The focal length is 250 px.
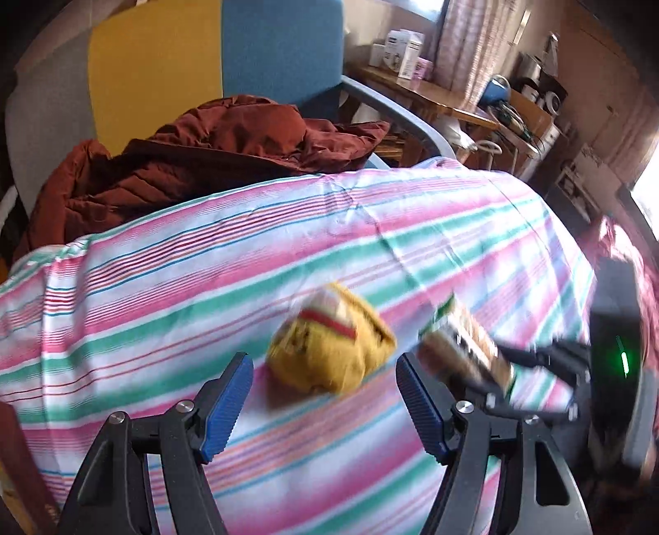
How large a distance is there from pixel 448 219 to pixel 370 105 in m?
0.514

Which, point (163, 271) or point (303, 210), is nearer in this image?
point (163, 271)

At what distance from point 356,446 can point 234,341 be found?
109mm

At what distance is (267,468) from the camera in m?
0.126

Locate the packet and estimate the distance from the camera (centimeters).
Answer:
(466, 346), 17.3 centimeters

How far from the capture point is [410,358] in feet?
0.344

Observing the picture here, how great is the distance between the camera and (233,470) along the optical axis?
120 mm

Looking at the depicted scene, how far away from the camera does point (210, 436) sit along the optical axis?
2.62 inches

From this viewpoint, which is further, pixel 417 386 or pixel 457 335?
pixel 457 335

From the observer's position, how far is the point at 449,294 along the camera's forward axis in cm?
22.0

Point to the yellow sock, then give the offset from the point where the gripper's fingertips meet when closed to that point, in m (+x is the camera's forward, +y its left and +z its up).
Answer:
(330, 354), offset (-0.003, -0.003, 0.000)

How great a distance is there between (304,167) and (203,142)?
0.493 ft

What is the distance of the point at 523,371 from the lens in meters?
0.188

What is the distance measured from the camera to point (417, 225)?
0.851ft

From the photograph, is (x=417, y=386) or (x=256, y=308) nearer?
(x=417, y=386)

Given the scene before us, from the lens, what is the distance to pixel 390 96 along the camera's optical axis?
682 millimetres

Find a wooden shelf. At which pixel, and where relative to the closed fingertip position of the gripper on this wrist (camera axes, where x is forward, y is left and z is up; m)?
(433, 95), offset (0.515, -0.386, 0.718)

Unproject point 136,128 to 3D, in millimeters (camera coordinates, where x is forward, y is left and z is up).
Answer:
(436, 502, 428)

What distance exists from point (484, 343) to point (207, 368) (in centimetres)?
21.3

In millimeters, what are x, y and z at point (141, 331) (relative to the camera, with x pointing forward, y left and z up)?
(153, 137, -33)
